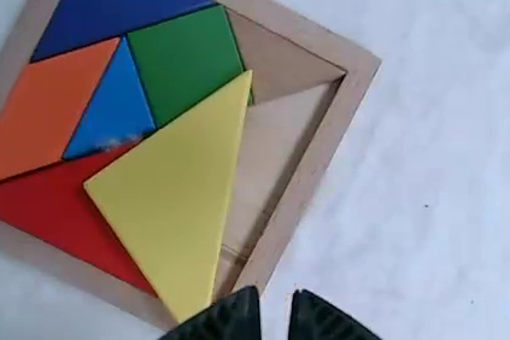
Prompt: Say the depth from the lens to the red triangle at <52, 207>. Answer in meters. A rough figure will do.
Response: 0.19 m.

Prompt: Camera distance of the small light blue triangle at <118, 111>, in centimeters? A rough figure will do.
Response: 19 cm.

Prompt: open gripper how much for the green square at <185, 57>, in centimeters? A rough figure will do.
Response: 4 cm.

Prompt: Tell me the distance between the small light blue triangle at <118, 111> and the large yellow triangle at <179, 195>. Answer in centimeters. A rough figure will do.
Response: 4 cm.

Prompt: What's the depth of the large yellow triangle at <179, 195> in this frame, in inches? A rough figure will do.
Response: 8 in.

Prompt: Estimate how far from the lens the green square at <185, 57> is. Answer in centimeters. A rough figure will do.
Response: 19 cm.

